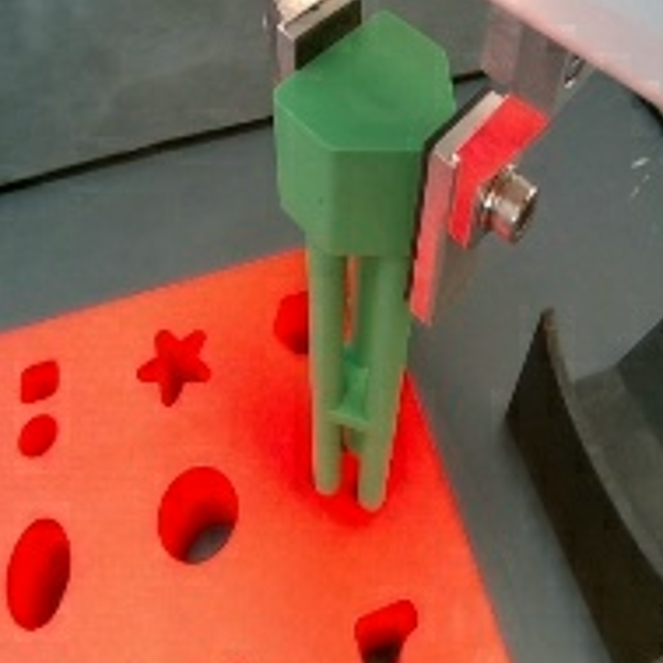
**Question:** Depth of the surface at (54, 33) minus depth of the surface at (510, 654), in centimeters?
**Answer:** How much farther the surface at (54, 33) is than the surface at (510, 654) from the camera: 14.5 centimetres.

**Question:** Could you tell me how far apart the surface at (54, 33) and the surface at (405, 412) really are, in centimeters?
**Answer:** A straight line from the surface at (54, 33) to the surface at (405, 412) would be 34.4 centimetres long.

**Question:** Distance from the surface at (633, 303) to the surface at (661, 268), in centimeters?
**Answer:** The surface at (661, 268) and the surface at (633, 303) sit about 3.8 centimetres from each other.

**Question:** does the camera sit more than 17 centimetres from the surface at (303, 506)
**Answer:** Yes

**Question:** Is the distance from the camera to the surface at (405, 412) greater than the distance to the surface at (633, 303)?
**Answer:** No

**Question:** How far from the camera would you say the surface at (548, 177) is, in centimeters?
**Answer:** The surface at (548, 177) sits 43.1 centimetres from the camera.

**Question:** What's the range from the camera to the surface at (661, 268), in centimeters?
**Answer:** Along the camera's viewing axis, the surface at (661, 268) is 38.5 centimetres out.

